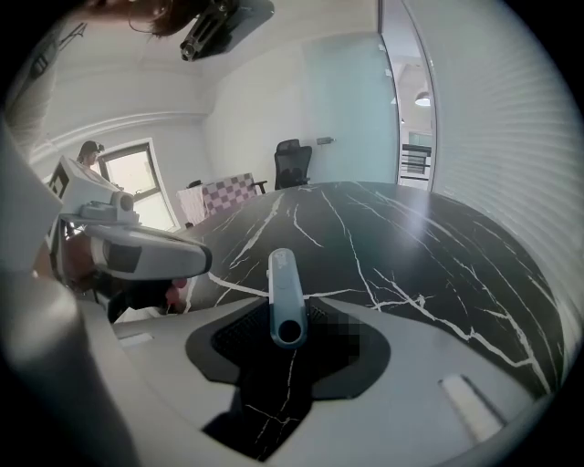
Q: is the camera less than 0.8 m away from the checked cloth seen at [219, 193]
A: no
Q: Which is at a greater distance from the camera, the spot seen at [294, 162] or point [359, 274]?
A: the spot seen at [294, 162]
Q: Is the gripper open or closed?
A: The gripper is open.
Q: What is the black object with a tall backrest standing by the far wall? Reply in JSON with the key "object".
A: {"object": "office chair"}
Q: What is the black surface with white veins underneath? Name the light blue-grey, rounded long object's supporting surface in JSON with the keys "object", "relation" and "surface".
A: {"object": "light blue-grey long object", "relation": "on", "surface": "table"}
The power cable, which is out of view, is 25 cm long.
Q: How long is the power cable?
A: The power cable is 25 cm long.
